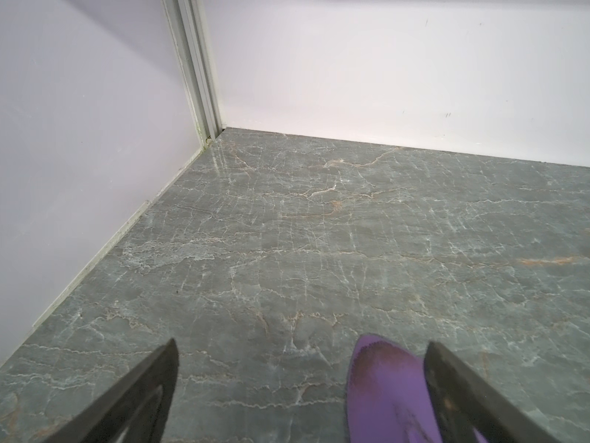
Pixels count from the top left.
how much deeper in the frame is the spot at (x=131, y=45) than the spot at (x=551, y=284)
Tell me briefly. The gap is 75 mm.
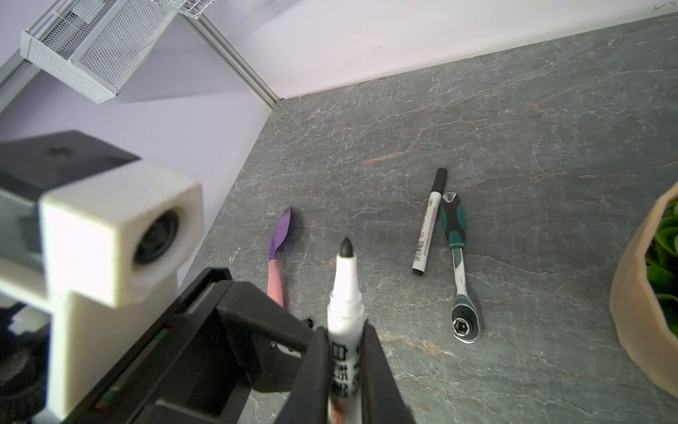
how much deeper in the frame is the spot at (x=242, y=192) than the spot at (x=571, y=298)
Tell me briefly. The gap is 384 mm.
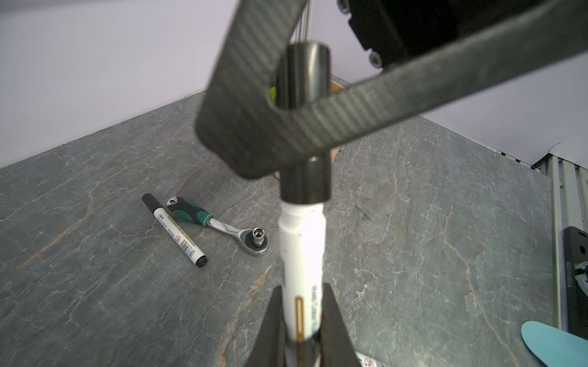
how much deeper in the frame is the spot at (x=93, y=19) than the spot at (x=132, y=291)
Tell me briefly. The gap is 102 mm.
